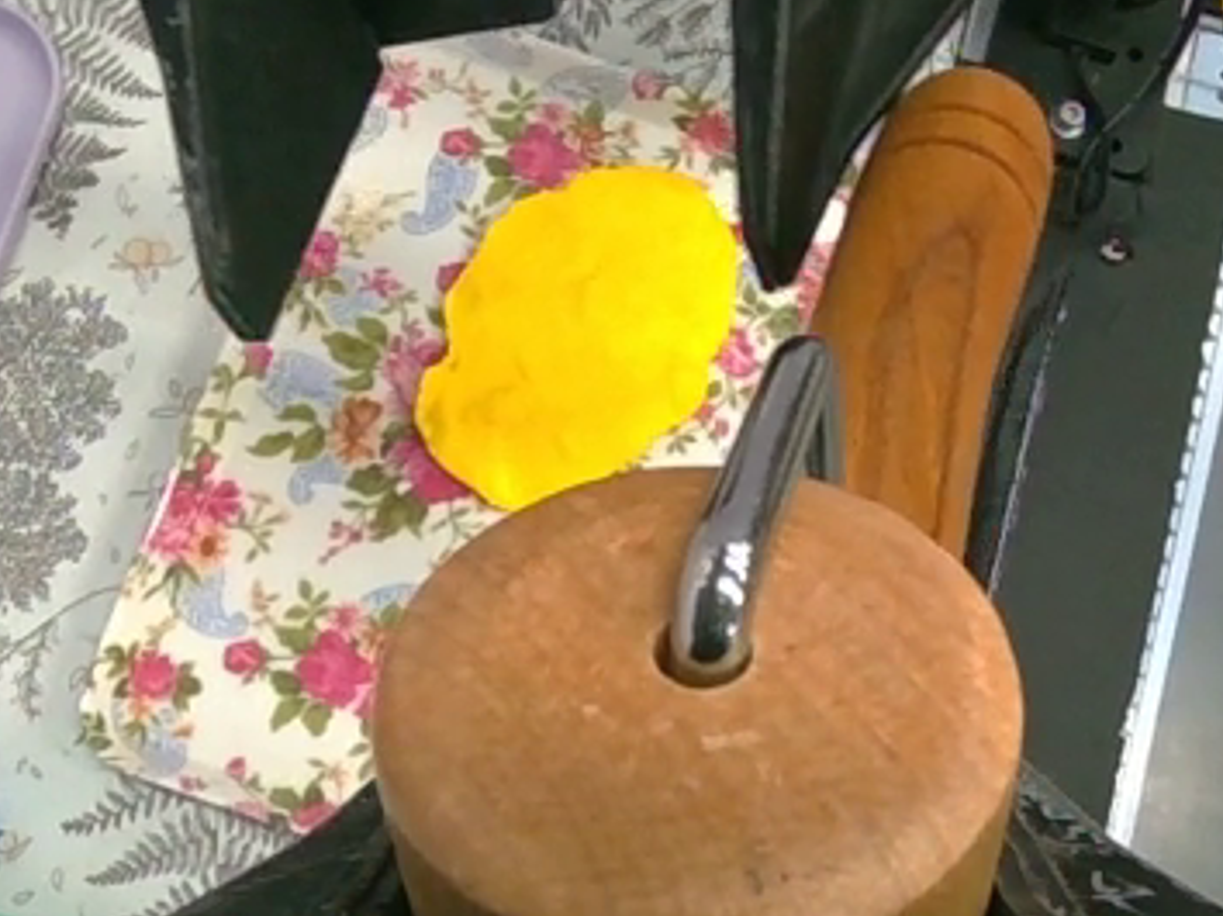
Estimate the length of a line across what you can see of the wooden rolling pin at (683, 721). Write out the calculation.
Actual size ≈ 4.0 cm
Edge pixels: (378, 706), (1016, 738)
Size in pixels = √((1016 − 378)² + (738 − 706)²) = 639 px
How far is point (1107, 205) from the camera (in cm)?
56.9
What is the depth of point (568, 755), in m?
0.09
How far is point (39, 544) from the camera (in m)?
0.51
